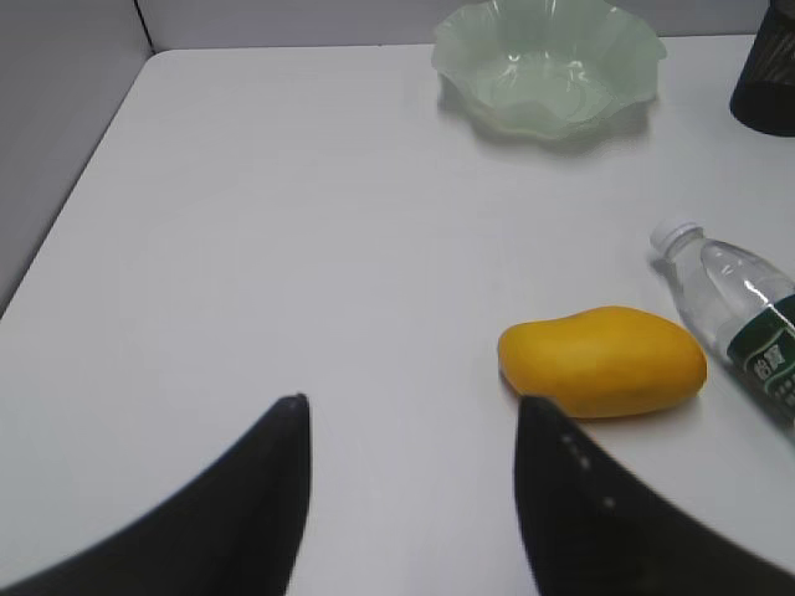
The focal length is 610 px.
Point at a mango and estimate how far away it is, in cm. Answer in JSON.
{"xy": [609, 360], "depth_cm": 34.4}
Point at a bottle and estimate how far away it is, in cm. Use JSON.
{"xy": [735, 301], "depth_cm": 37.1}
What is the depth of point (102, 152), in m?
0.566
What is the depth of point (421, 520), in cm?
33.6
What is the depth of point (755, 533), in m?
0.327
